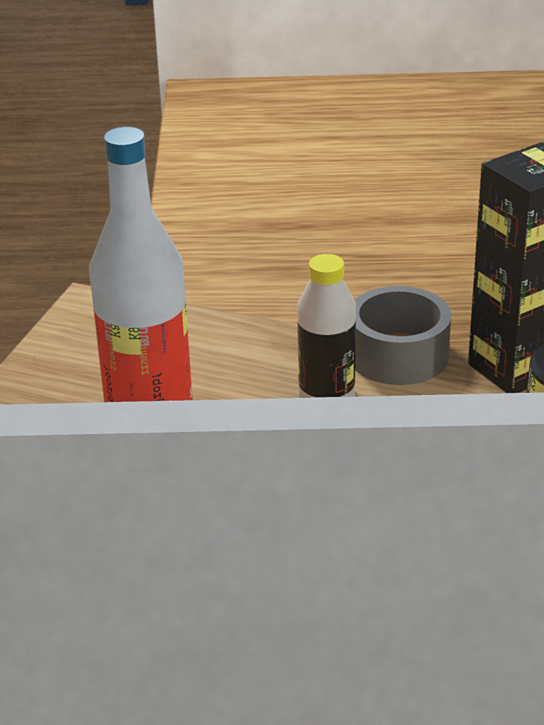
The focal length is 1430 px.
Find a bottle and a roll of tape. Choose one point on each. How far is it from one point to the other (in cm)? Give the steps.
Bottle: at (138, 287), depth ≈ 112.7 cm
Roll of tape: at (401, 351), depth ≈ 130.7 cm
Difference in the image plane ≈ 22.9 cm
Depth difference = 130.7 − 112.7 = 18.0 cm
Total distance = √(difference in the image plane² + depth difference²) = √(22.9² + 18.0²) = 29.1 cm
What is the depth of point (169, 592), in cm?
59.8
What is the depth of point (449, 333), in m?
1.34
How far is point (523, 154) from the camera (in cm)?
123.9
